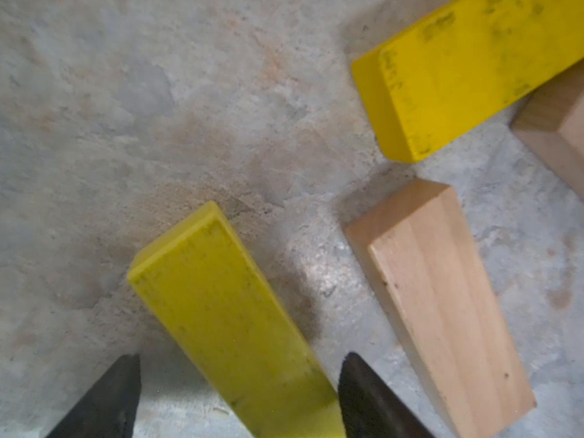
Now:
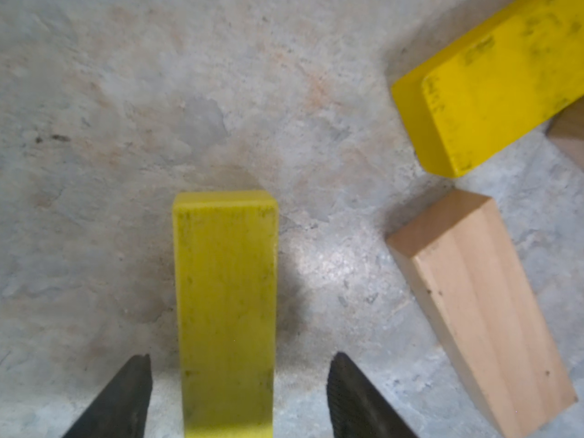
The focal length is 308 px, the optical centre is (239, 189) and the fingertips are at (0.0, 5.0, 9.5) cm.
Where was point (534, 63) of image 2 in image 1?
[495, 44]
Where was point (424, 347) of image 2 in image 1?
[383, 346]
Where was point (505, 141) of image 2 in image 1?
[465, 126]
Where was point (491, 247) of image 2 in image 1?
[449, 238]
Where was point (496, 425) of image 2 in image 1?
[454, 430]
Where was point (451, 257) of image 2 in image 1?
[408, 247]
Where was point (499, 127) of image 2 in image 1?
[459, 111]
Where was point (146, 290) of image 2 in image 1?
[82, 273]
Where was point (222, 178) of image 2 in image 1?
[168, 153]
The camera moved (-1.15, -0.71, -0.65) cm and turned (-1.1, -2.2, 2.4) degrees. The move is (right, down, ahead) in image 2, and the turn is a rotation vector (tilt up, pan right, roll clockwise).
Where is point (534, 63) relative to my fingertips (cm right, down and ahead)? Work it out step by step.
Same point in image 1: (495, 44)
Lens distortion: small
Corrected for the turn = (495, 44) rotated by (1.1, 2.2, -2.4) degrees = (512, 20)
Parallax in y = 20 - 63 = -43 px
Pixels from centre = 20 - 189 = -169 px
Depth = (focal length · move down - pixels from centre · move ahead) / parallax = (308 · (-0.71) - (-169) · (-0.65)) / (-43) = (-218.68 - 109.85) / (-43) = -328.53 / (-43) = 7.6 cm
Right of the camera = (x - centre x) · depth / focal length = (534 - 239) · 7.6 / 308 = 7.3 cm
Down from the camera = (y - centre y) · depth / focal length = (63 - 189) · 7.6 / 308 = -3.1 cm
From the fingertips = (right, down, depth) - fingertips = (7.3, -3.1, 7.6) - (0.0, 5.0, 9.5) = (7.3, -8.1, -1.9) cm
Between the fingers? no
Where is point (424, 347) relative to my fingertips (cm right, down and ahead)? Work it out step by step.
Same point in image 1: (383, 346)
Lens distortion: small
Corrected for the turn = (383, 346) rotated by (1.1, 2.2, -2.4) degrees = (403, 335)
Parallax in x = 403 - 424 = -21 px
Pixels from centre = 403 - 239 = 164 px
Depth = (focal length · move right - pixels from centre · move ahead) / parallax = (308 · (-1.15) - 164 · (-0.65)) / (-21) = (-354.2 - (-106.6)) / (-21) = -247.6 / (-21) = 11.8 cm
Right of the camera ≈ 7.1 cm
Down from the camera ≈ 5.7 cm
From the fingertips = (right, down, depth) - fingertips = (7.1, 5.7, 11.8) - (0.0, 5.0, 9.5) = (7.1, 0.7, 2.3) cm
Between the fingers? no
